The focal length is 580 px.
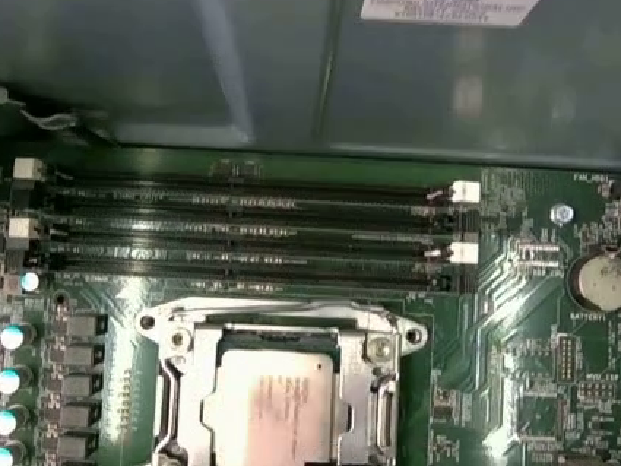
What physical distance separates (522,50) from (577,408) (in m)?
0.14

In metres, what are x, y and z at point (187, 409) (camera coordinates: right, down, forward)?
(-0.042, 0.060, 0.194)

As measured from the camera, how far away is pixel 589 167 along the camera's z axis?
8.30 inches

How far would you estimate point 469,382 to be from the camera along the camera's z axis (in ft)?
0.67

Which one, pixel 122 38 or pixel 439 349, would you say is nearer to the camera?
pixel 122 38

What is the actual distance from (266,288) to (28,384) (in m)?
0.09

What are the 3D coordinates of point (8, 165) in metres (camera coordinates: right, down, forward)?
(-0.111, -0.025, 0.208)

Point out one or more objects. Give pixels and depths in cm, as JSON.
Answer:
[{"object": "cpu cover", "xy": [180, 374], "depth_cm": 19.8}, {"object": "coin battery", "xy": [602, 281], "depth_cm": 20.4}, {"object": "green motherboard", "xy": [529, 368], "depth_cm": 20.6}]

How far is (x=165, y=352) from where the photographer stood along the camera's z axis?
0.20 metres

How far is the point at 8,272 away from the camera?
20.3 cm

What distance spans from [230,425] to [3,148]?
13.0 centimetres

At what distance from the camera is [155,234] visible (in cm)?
20.5

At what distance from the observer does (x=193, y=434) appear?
0.19 m

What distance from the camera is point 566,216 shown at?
21.0 cm

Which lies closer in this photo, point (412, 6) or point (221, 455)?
point (412, 6)

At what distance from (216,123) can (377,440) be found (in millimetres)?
120

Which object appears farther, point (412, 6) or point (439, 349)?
point (439, 349)

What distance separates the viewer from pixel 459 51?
0.12 metres
